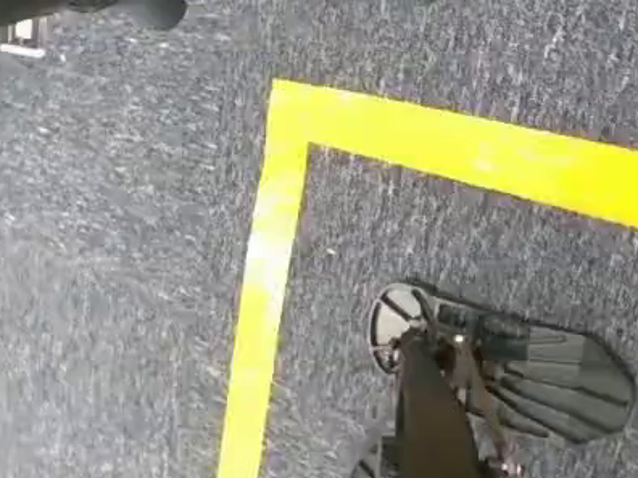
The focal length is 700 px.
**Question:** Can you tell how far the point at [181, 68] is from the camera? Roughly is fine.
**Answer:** It's about 35 inches away.

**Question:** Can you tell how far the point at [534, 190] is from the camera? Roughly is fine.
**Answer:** It's about 25 inches away.

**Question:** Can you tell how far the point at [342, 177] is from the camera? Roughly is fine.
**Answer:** It's about 30 inches away.

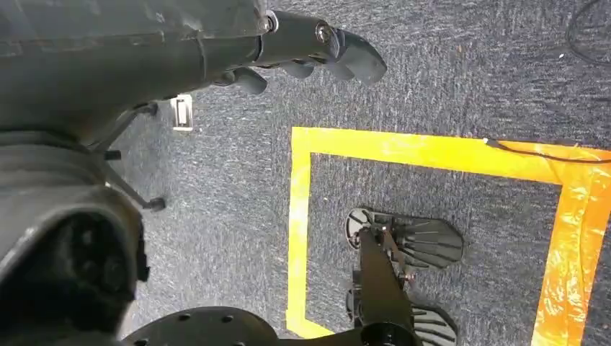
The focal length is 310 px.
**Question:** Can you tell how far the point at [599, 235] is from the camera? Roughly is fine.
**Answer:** It's about 19 inches away.

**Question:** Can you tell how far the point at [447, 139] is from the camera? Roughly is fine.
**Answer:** It's about 23 inches away.

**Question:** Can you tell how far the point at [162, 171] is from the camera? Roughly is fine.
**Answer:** It's about 52 inches away.

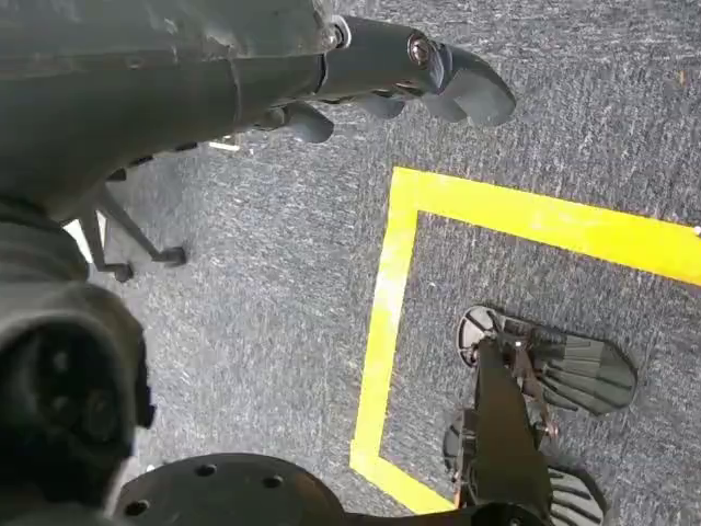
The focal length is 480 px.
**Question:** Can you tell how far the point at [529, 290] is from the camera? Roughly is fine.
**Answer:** It's about 26 inches away.

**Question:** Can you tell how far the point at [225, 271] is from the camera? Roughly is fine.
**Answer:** It's about 49 inches away.

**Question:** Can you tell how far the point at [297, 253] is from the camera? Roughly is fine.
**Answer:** It's about 41 inches away.

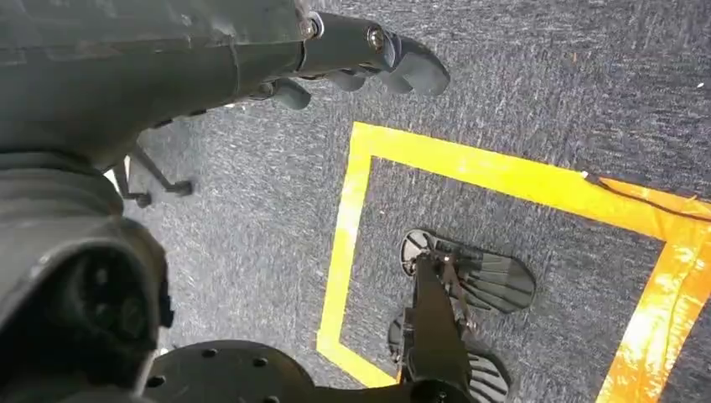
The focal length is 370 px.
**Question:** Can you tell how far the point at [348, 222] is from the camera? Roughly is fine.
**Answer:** It's about 34 inches away.

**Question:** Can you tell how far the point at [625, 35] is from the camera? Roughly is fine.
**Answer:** It's about 19 inches away.

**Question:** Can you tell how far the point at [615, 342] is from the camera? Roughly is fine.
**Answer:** It's about 22 inches away.

